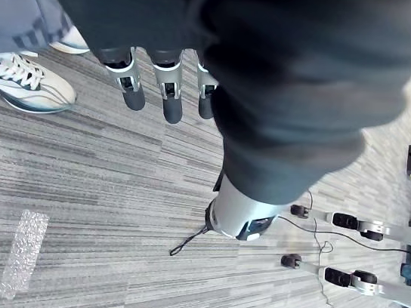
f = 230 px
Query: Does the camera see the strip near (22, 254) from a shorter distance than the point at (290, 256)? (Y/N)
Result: Y
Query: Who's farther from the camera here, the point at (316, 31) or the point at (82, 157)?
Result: point at (82, 157)
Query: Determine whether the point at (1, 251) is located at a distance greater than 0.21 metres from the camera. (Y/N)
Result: Y
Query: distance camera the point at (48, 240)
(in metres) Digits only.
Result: 0.551
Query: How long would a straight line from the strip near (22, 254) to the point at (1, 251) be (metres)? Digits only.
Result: 0.042
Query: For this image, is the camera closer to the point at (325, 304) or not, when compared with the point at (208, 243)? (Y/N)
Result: N
